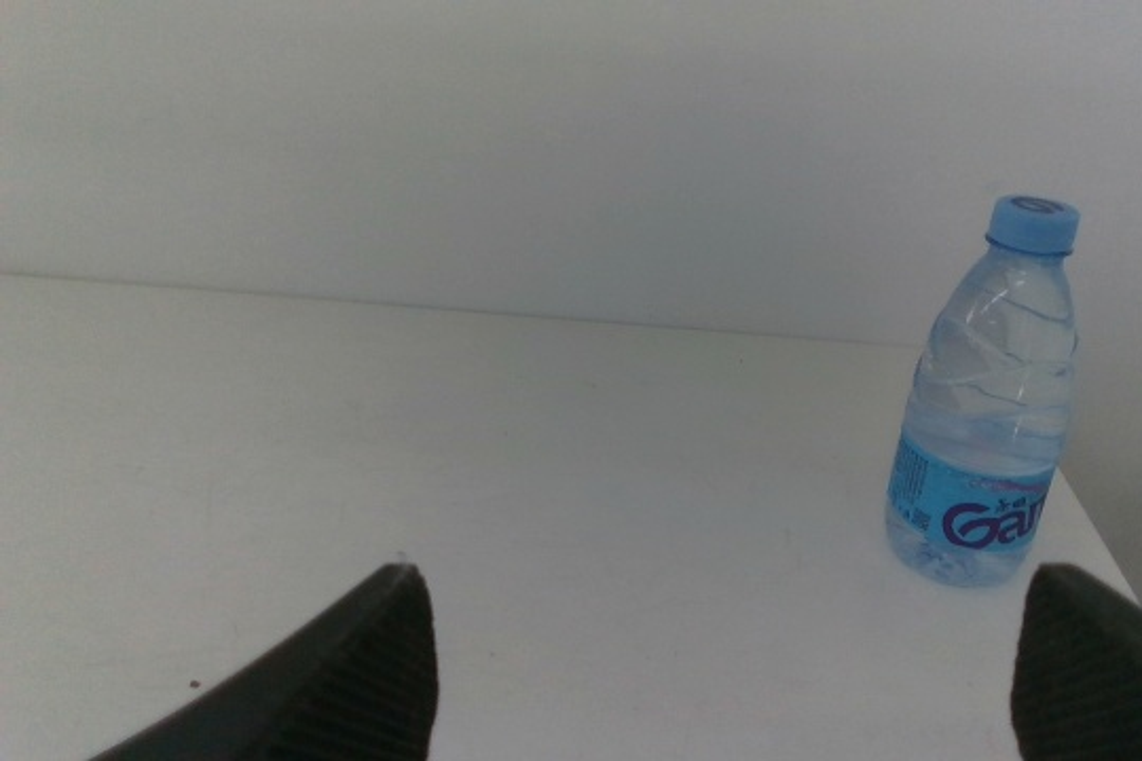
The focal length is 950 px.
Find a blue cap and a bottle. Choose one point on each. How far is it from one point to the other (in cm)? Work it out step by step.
Blue cap: pixel (1030, 229), depth ≈ 34.2 cm
Bottle: pixel (988, 402), depth ≈ 37.2 cm
Offset in the image plane ≈ 6.3 cm
Depth offset = 37.2 - 34.2 = 3.0 cm
Total distance = √(offset in the image plane² + depth offset²) = √(6.3² + 3.0²) = 7.0 cm
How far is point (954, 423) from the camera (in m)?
0.377
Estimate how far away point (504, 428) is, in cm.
50.8
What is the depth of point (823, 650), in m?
0.375
